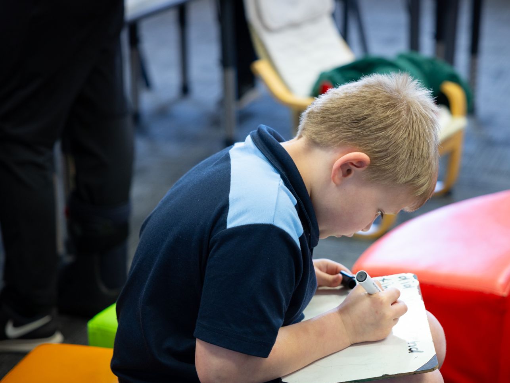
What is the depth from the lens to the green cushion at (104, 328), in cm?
248.9
